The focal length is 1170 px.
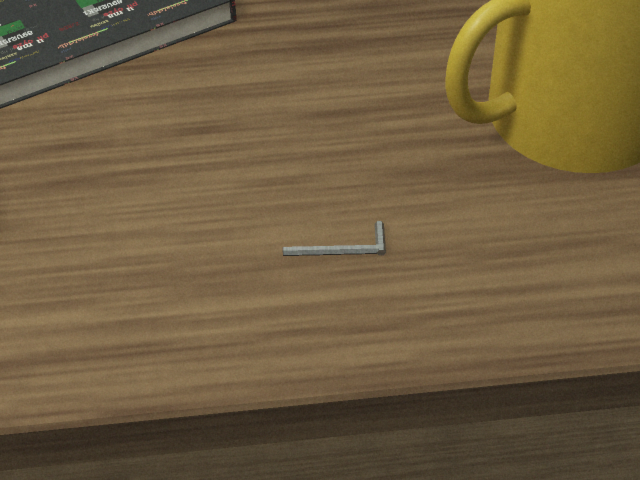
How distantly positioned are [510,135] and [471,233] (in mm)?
62

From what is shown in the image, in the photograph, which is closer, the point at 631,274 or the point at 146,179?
the point at 631,274

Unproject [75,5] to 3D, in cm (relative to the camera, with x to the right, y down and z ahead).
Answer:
(-12.8, -12.3, 61.5)

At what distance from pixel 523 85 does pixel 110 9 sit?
22.4 cm

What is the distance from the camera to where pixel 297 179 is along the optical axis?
1.796 feet

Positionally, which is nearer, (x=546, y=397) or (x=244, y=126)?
(x=546, y=397)

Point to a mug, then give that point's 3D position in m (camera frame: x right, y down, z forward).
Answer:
(557, 80), at (0.104, -0.070, 0.513)

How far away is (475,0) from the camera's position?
0.64m

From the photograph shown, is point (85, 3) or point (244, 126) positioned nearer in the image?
point (244, 126)

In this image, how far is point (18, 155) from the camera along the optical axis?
561 millimetres

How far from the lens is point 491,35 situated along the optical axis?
61.6 cm

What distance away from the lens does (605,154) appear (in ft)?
1.77

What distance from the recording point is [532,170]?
549 mm

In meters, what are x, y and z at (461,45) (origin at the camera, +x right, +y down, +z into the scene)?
(0.060, -0.083, 0.497)

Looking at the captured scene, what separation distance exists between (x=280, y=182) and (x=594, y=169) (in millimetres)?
146

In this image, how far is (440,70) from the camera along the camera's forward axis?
1.961ft

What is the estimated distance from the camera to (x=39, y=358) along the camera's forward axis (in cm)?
48.1

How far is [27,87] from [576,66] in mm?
270
